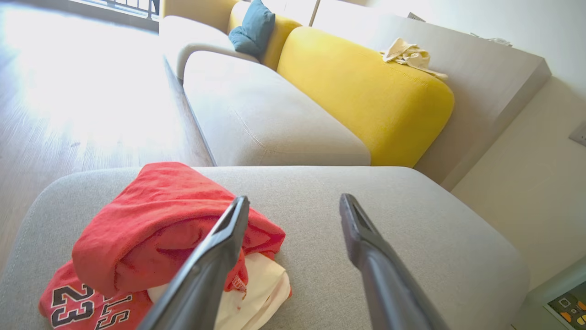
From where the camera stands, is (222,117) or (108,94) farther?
(108,94)

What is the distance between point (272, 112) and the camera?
32.77 inches

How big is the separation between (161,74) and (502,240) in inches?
83.58

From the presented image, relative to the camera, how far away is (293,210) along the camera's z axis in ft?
1.422

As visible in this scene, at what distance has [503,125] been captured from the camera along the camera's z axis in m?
0.849

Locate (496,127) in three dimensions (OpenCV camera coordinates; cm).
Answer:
(77.1, -14.0, 84.0)

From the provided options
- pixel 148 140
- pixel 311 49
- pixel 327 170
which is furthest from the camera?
pixel 311 49

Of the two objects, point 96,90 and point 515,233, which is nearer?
point 515,233

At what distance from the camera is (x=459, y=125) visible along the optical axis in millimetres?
918

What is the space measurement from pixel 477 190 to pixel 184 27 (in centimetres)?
216.6

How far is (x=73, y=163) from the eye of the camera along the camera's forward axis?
31.70 inches

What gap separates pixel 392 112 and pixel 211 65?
87.4 centimetres

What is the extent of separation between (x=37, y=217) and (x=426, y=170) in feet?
3.959

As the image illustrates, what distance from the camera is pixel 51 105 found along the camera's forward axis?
40.07 inches

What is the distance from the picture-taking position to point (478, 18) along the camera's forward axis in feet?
3.573

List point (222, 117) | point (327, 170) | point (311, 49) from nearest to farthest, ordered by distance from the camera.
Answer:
point (327, 170) < point (222, 117) < point (311, 49)

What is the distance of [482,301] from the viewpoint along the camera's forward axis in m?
0.408

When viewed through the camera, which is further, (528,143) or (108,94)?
(108,94)

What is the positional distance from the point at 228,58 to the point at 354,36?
755 millimetres

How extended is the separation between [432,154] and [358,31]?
0.841 m

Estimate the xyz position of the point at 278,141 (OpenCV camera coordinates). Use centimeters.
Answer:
(-4.2, -7.1, 69.7)

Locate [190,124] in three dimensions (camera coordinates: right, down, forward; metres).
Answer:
(-0.576, -0.224, 1.279)

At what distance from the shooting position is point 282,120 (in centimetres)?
80.5
